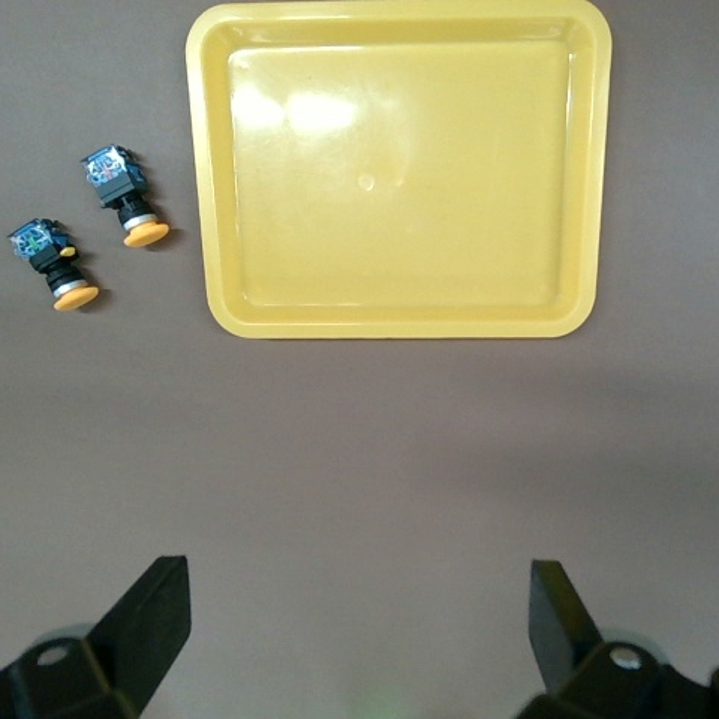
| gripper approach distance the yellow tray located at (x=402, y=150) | 35.4 cm. |
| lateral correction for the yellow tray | Right. |
